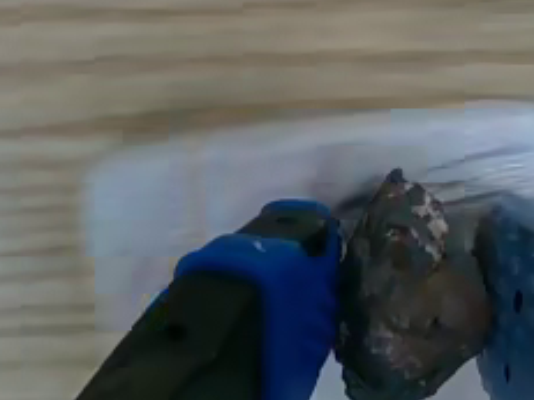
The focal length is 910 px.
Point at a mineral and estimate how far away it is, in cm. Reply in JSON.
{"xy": [398, 271], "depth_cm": 13.9}
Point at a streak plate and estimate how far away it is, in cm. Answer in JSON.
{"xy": [183, 188], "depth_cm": 12.8}
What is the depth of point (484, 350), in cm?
15.0
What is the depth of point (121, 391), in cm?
9.5
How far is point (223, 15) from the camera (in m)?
0.120
